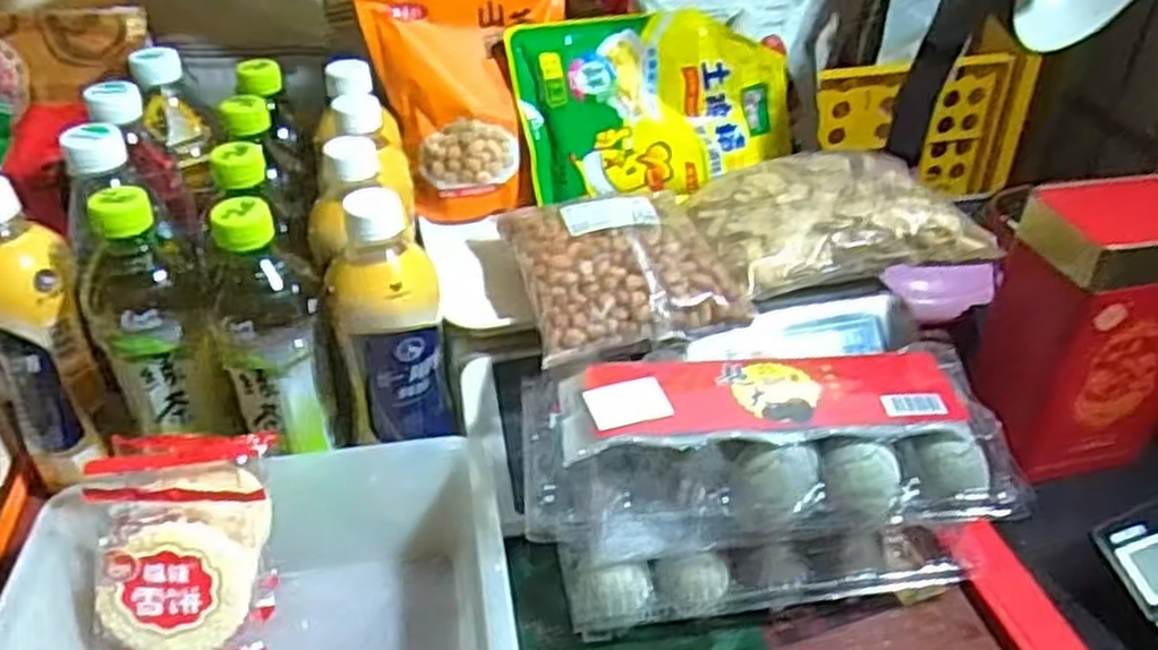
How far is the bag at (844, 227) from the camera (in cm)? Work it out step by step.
Edges: (685, 200), (1002, 255)
Physical span ≈ 22.9 cm
Apparent span = √((1002 - 685)² + (255 - 200)²) = 322 px
Focal length ≈ 900 px
Depth = focal length × physical span / apparent span = 900 × 22.9 / 322 = 64.0 cm
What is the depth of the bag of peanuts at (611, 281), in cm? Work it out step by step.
Edges: (535, 324), (737, 278)
Physical span ≈ 13.1 cm
Apparent span = √((737 - 535)² + (324 - 278)²) = 207 px
Depth = focal length × physical span / apparent span = 900 × 13.1 / 207 = 57.0 cm
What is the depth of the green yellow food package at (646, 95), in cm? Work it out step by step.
Edges: (518, 115), (787, 89)
Physical span ≈ 20.5 cm
Apparent span = √((787 - 518)² + (115 - 89)²) = 270 px
Depth = focal length × physical span / apparent span = 900 × 20.5 / 270 = 68.3 cm
